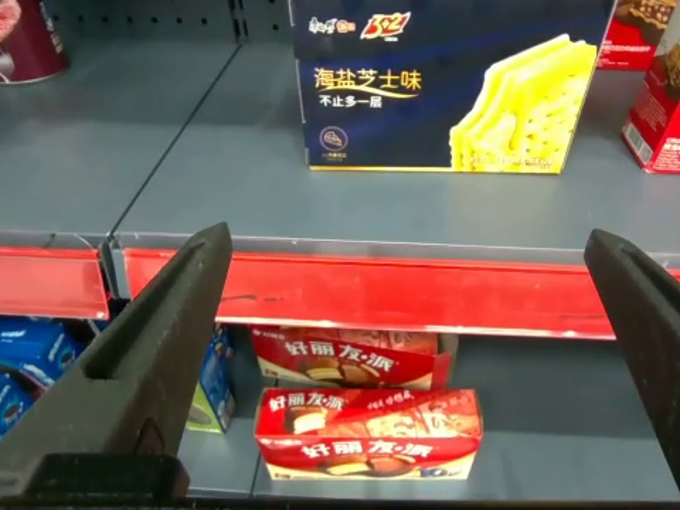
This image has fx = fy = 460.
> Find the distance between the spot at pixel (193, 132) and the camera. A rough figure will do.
35 cm.
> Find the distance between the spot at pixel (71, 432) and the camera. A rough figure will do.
7 cm.
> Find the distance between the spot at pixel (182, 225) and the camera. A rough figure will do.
27 cm.
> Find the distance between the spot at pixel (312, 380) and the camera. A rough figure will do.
64 cm.
